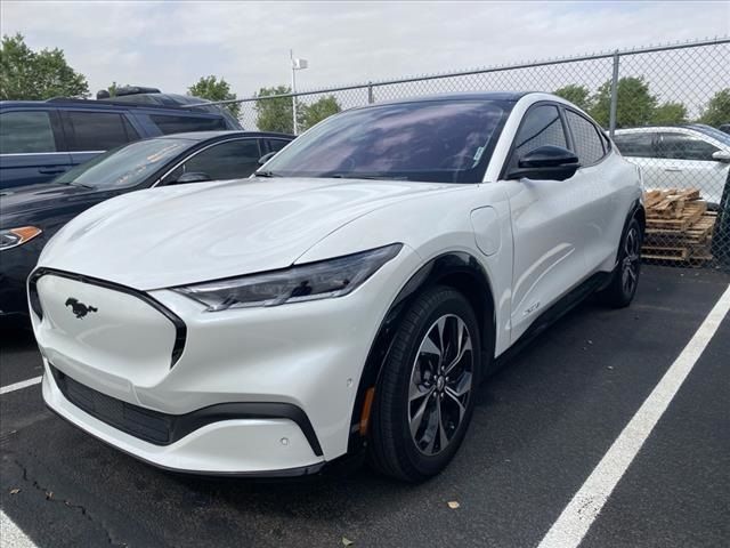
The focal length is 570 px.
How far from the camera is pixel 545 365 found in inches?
140

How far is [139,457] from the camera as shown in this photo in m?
1.91

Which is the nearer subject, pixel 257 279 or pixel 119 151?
pixel 257 279

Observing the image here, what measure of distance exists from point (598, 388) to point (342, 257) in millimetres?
2065

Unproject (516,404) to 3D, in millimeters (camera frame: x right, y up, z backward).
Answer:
(801, -692, -3047)

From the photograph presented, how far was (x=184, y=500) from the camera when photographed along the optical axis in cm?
226

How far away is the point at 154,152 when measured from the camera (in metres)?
4.89

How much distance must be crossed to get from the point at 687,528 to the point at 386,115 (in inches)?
97.4

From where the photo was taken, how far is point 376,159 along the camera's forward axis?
2992mm

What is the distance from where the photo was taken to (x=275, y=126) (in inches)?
503

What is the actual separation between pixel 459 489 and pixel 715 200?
23.8 feet

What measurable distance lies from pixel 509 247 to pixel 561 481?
1.02 m

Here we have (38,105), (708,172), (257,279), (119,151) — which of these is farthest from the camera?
(708,172)

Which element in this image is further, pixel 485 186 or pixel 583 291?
pixel 583 291

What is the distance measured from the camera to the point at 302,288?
5.89 ft

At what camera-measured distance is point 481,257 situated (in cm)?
242

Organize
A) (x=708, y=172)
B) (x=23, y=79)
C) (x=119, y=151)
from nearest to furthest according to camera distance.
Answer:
(x=119, y=151), (x=708, y=172), (x=23, y=79)

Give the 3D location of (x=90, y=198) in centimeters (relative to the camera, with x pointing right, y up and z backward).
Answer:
(-200, 55, -420)

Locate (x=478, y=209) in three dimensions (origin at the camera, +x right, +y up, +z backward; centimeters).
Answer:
(49, 28, -246)

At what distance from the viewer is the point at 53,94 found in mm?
42094

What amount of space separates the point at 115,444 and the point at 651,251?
605cm

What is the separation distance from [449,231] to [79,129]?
5562mm

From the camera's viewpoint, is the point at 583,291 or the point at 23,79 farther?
the point at 23,79
